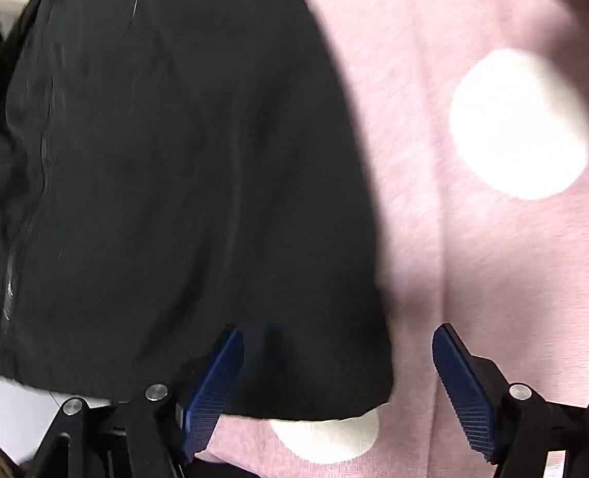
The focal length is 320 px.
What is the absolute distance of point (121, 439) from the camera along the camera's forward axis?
0.206 ft

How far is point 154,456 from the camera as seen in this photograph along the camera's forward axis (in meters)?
0.054

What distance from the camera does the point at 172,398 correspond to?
0.252 ft

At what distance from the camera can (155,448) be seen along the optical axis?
0.186ft

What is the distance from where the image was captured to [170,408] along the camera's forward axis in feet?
0.244
